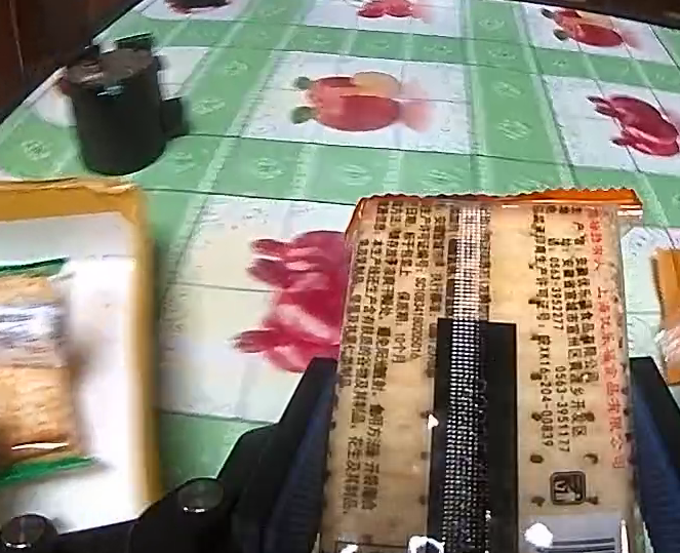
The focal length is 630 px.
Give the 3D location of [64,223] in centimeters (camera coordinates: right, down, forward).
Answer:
(-12.7, -2.1, 26.7)

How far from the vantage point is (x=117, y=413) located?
0.230 meters

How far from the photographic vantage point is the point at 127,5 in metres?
0.529

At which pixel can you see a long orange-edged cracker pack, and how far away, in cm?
[478, 440], 10.3 cm

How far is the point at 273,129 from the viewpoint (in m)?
0.388

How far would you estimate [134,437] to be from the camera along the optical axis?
175mm

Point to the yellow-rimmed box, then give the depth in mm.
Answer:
[134, 223], 272 mm

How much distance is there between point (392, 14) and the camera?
55.0 centimetres

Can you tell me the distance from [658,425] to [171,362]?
20.4 centimetres

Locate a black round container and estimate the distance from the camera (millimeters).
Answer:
(116, 114), 327 millimeters

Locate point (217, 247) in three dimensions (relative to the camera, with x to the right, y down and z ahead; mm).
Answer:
(-60, -13, 306)

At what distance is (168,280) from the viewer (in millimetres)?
289

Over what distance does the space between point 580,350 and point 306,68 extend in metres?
0.392

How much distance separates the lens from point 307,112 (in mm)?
407

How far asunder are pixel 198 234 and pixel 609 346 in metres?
0.240

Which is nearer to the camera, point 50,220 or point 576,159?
point 50,220

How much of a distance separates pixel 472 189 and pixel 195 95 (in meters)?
0.206

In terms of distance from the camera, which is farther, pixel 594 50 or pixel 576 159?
pixel 594 50

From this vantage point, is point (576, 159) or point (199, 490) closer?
point (199, 490)

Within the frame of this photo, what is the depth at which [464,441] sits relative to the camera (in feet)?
0.341
